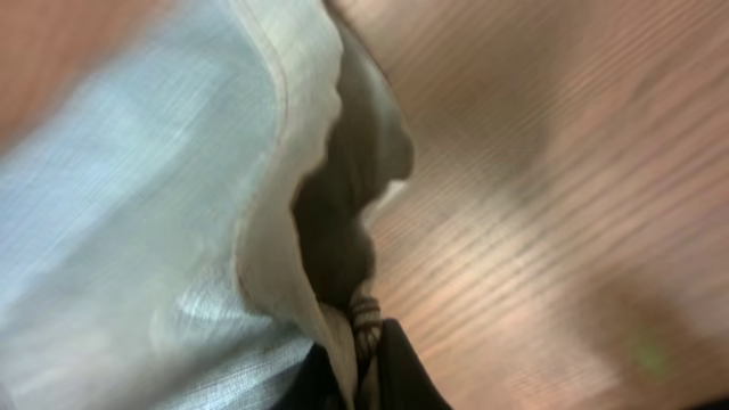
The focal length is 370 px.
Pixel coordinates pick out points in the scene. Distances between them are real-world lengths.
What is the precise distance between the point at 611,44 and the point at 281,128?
0.14m

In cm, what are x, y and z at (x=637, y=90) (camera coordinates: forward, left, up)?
(15.6, -11.8, 4.8)

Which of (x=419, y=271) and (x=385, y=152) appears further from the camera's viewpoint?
(x=419, y=271)

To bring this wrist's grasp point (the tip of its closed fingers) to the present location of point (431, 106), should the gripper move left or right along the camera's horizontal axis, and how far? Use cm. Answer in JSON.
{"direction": "right", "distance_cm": 3.2}

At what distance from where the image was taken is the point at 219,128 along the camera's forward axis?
0.18m

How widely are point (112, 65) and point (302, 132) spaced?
3.65 inches

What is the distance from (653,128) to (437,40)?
0.339ft

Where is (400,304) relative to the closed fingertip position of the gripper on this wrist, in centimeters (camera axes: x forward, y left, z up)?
(12.4, -2.3, -2.5)

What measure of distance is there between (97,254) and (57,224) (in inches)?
1.03

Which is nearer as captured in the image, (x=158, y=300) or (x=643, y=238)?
(x=643, y=238)

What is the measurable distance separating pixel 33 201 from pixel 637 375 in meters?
0.37

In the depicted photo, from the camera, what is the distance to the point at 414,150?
0.582 ft

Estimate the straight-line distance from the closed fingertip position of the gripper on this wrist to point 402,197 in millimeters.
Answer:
104

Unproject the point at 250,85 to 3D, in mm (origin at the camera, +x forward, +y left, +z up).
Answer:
(166, 50, 53)

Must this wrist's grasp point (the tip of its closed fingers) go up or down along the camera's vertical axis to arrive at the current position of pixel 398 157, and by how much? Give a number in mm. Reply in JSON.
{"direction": "up", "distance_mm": 57}

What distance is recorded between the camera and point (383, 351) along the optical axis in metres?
0.07

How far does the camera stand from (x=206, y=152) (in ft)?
0.60

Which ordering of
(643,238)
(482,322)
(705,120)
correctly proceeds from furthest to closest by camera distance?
(482,322)
(643,238)
(705,120)

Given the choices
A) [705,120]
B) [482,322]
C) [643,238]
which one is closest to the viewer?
[705,120]

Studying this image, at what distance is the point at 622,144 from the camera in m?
0.17

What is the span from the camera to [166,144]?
18.2 centimetres

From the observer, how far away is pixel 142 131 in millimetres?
180

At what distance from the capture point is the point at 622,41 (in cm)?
14.9

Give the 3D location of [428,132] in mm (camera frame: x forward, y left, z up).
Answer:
(174, -32, 33)

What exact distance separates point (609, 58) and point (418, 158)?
3.52 inches

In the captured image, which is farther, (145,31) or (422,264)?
(422,264)

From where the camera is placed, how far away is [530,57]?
0.509 feet
